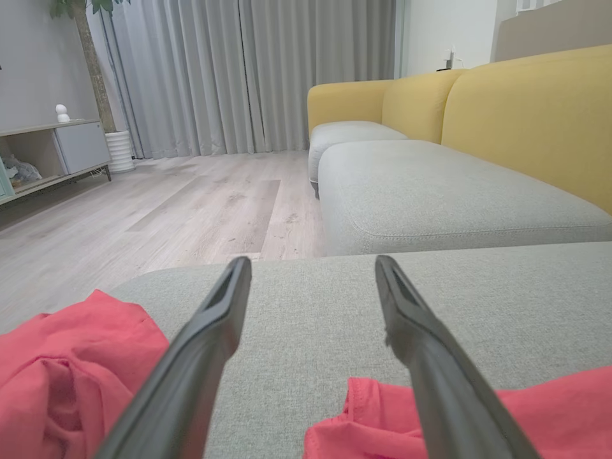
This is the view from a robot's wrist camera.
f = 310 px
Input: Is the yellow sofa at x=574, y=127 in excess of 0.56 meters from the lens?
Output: yep
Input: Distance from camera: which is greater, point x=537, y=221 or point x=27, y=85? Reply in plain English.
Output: Of point x=537, y=221 and point x=27, y=85, the one sitting further away is point x=27, y=85.
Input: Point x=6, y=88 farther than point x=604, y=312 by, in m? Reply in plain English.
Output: The depth gap between point x=604, y=312 and the farther point x=6, y=88 is 1.84 meters.
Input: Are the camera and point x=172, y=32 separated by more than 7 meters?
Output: nope
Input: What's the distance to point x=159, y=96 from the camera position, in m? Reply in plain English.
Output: The depth of point x=159, y=96 is 3.44 meters.
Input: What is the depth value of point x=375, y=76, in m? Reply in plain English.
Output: The image puts point x=375, y=76 at a depth of 3.43 meters.
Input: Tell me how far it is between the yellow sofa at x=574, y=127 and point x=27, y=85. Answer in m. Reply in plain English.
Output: A string stretched from the yellow sofa at x=574, y=127 to point x=27, y=85 would measure 3.21 meters.
